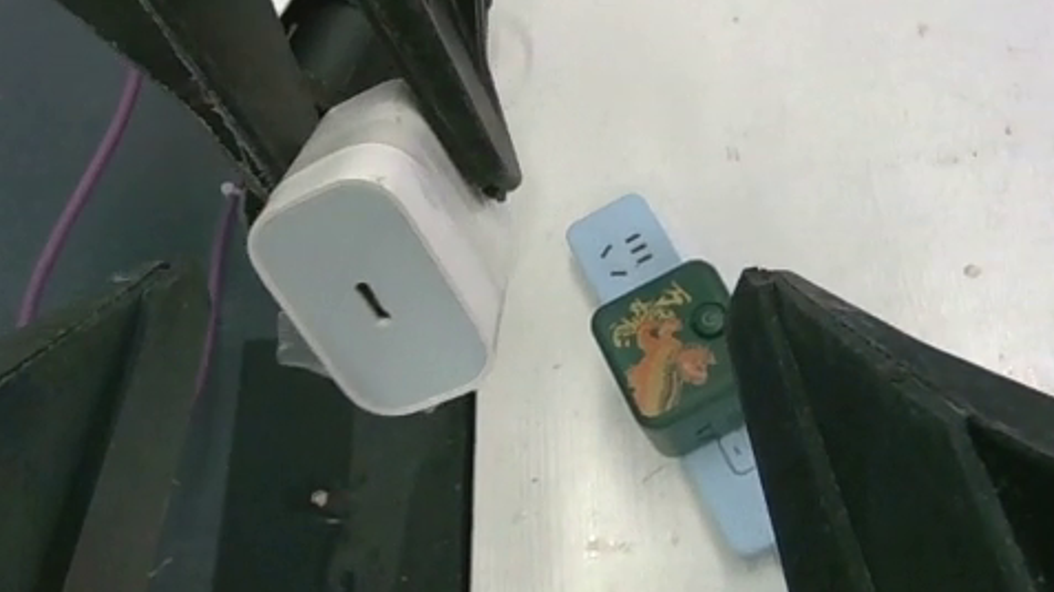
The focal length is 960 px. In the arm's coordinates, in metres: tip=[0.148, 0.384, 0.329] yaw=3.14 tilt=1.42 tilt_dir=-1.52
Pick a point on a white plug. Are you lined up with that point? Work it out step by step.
White plug: at (376, 233)
Going straight down, the gripper lands at: (464, 288)
Error right in the image ≈ -0.008 m
Error up in the image ≈ 0.004 m
Image right, in the arm's axes = (cos(yaw), sin(yaw)) = (cos(3.14), sin(3.14)) = (-1.000, 0.002)
Image up, in the arm's axes = (-sin(yaw), cos(yaw)) = (-0.002, -1.000)
Move = error right × image right + error up × image up = -0.008 × (-1.000, 0.002) + 0.004 × (-0.002, -1.000) = (0.008, -0.004) m
Target = tip + move = (0.148, 0.384) + (0.008, -0.004) = (0.156, 0.380) m
Length of the move = √(0.008² + (-0.004)²) = 0.009 m
Lined up (within 0.02 m)? 0.009 < 0.02, so yes
